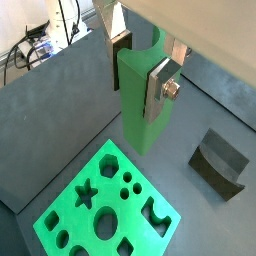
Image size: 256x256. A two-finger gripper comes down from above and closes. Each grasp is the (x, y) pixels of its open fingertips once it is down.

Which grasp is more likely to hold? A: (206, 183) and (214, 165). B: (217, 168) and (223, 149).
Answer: A

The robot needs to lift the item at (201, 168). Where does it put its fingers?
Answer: [[199, 176], [213, 162]]

